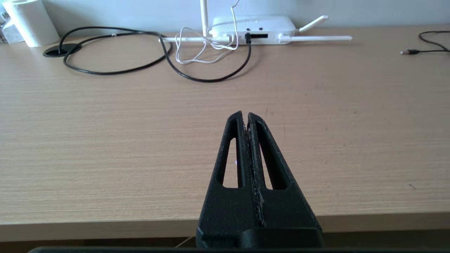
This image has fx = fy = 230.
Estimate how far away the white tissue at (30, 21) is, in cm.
53.7
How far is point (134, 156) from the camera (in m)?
0.296
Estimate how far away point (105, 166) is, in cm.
28.5
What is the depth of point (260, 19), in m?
0.569
